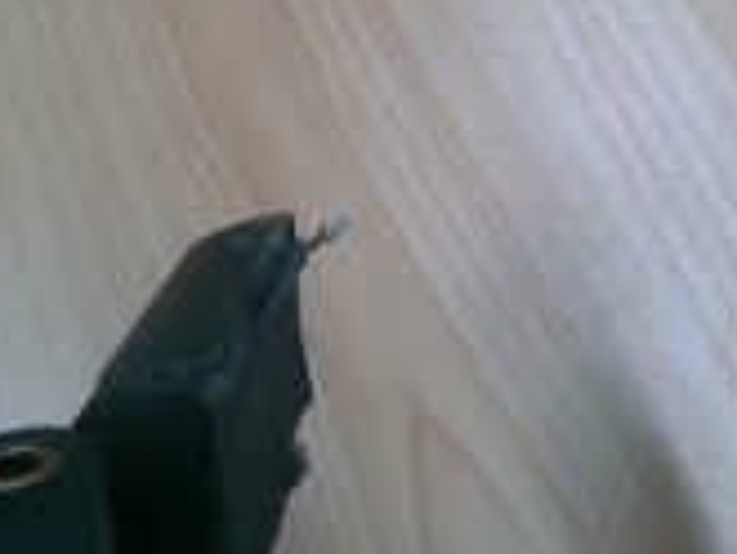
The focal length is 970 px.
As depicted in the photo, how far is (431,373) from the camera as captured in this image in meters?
0.155

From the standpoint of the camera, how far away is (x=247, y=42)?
0.601 feet

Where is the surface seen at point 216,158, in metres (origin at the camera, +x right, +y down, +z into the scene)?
(-0.027, -0.021, 0.176)

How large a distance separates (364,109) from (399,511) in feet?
0.230

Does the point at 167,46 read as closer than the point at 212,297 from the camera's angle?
No

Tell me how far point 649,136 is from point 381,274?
5.1 centimetres

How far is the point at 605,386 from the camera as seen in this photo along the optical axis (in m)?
0.149

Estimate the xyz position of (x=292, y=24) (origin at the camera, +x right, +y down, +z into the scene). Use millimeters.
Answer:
(-14, -48, 183)

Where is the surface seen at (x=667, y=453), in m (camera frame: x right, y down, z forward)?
(0.045, 0.026, 0.143)

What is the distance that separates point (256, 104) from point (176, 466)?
0.114 m

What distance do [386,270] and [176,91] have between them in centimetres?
5.5

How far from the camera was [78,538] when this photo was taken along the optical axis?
2.52 inches

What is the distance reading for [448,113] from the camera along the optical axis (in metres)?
0.170

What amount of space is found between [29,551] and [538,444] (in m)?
0.097

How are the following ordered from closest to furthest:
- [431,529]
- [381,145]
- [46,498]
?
[46,498] → [431,529] → [381,145]

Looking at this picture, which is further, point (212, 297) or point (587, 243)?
point (587, 243)

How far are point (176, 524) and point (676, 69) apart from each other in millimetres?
124

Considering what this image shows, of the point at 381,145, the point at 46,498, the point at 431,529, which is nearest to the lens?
the point at 46,498

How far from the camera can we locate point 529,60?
17.0 centimetres

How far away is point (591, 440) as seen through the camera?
146 mm

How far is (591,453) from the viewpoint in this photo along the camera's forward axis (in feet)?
0.478

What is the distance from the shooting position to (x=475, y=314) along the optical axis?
0.514ft
